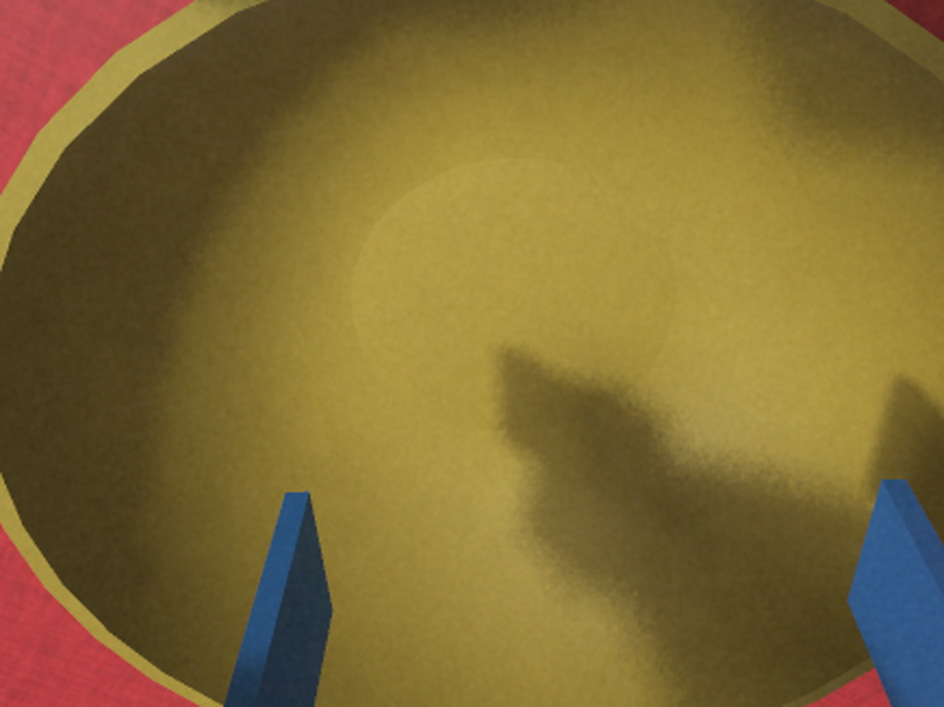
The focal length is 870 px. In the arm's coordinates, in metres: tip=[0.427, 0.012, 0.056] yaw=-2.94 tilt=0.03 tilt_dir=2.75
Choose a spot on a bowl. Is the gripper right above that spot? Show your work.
Bowl: pixel (517, 324)
Spot straight below the gripper: (555, 302)
Offset right in the picture ≈ -0.007 m
Offset up in the picture ≈ -0.005 m
Picture right, in the arm's axes = (cos(yaw), sin(yaw)) = (cos(-2.94), sin(-2.94)) = (-0.980, -0.200)
Picture up, in the arm's axes = (-sin(yaw), cos(yaw)) = (0.200, -0.980)
Move = offset right · picture right + offset up · picture up = -0.007 · (-0.980, -0.200) + (-0.005) · (0.200, -0.980) = (0.006, 0.006) m
New position = tip + move = (0.427, 0.012) + (0.006, 0.006) = (0.433, 0.018) m
Length of the move = √(0.006² + 0.006²) = 0.008 m
Lined up (within 0.02 m)? 0.008 < 0.02, so yes
